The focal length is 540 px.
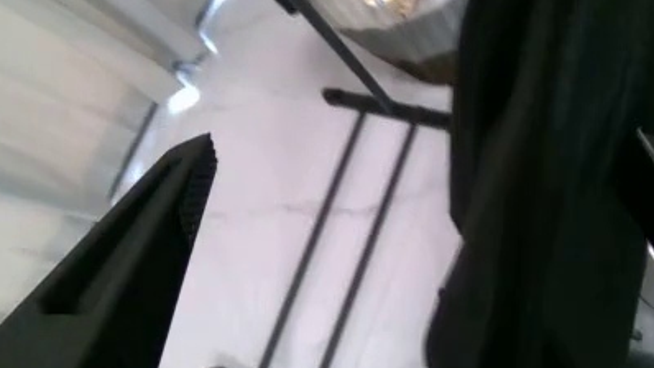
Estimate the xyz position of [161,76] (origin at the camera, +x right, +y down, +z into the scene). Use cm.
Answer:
(-46.8, -30.9, 156.4)

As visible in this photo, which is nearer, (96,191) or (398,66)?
(398,66)

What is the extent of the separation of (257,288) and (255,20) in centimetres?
80.4

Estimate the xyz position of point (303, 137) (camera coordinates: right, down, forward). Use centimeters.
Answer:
(-5.7, -12.1, 138.7)

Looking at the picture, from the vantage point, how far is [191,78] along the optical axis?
1.65 metres

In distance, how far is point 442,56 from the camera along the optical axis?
42.87 inches

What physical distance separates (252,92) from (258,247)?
1.479 ft

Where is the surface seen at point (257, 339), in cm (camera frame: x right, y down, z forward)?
(-15.7, 35.9, 126.3)

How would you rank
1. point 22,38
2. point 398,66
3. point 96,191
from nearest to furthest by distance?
point 398,66
point 22,38
point 96,191

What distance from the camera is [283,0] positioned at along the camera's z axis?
883 millimetres

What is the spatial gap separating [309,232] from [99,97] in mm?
729

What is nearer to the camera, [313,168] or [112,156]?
[313,168]

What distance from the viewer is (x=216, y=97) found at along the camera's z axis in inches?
62.03

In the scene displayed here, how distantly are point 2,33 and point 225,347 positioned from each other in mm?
893

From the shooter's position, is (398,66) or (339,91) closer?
(398,66)

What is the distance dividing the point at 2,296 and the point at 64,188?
31.9cm

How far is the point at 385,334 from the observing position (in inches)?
43.89

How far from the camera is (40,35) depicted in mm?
1351

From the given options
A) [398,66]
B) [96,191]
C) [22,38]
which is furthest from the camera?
[96,191]

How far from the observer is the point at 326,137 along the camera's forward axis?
135.4 centimetres

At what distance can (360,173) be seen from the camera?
1272 mm

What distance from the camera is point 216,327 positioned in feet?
4.35

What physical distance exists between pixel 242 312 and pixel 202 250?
20.9 centimetres
